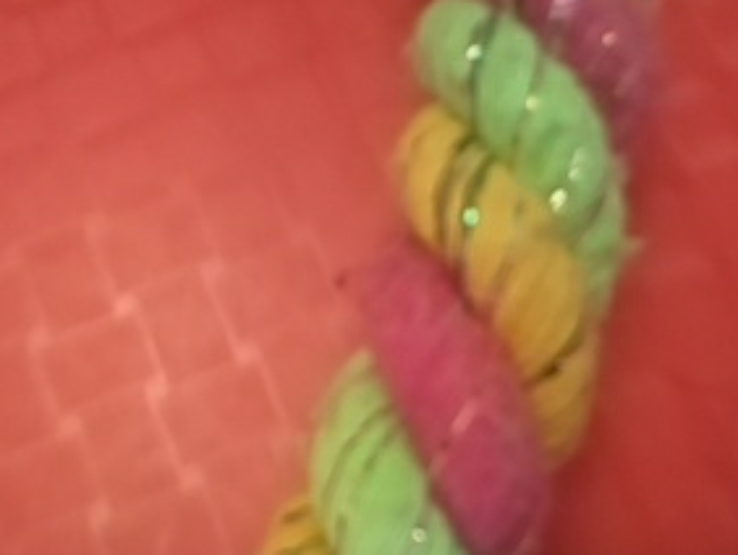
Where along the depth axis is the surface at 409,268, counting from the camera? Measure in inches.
2.8 in
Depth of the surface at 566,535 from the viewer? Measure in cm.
6.8 cm
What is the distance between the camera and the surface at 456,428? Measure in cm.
6.5 cm
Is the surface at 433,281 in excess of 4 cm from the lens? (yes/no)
yes
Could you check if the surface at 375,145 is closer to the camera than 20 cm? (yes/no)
yes
